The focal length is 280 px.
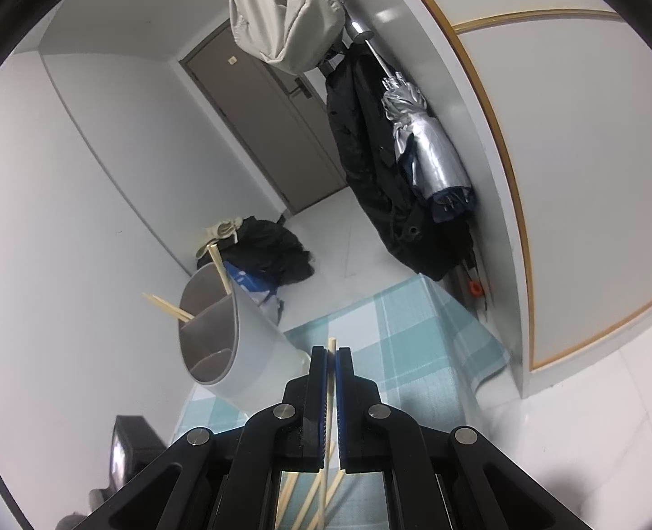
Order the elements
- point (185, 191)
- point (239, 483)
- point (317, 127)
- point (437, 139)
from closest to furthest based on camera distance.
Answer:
1. point (239, 483)
2. point (437, 139)
3. point (185, 191)
4. point (317, 127)

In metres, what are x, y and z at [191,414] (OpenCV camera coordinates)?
(-0.236, 0.254, 0.391)

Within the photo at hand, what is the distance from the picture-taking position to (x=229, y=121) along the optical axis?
2239mm

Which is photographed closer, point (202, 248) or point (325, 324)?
point (325, 324)

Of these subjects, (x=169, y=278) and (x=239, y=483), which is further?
(x=169, y=278)

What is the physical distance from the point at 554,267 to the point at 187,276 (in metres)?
1.537

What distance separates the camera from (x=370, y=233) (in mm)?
1514

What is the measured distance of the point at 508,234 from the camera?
0.262 m

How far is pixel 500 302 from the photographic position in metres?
0.472

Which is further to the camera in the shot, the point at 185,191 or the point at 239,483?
the point at 185,191

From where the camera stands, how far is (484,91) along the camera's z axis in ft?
0.610

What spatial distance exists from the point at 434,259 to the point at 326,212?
1.802 m

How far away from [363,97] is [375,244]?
3.458ft

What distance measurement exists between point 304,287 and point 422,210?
109.4 cm

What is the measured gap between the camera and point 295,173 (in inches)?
98.75

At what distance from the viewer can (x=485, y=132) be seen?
20.9 cm

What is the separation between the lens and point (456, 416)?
18.7cm

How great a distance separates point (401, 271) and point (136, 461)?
1.084 meters

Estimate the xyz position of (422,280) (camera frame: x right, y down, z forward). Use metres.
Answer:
(0.125, 0.019, 0.347)

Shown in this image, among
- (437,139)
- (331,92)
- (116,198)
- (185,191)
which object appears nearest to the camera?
(437,139)

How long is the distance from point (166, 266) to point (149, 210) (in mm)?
344

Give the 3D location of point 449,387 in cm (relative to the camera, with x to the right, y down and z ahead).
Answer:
(10.9, 10.7, 21.2)

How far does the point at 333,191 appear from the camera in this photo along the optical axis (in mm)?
2572
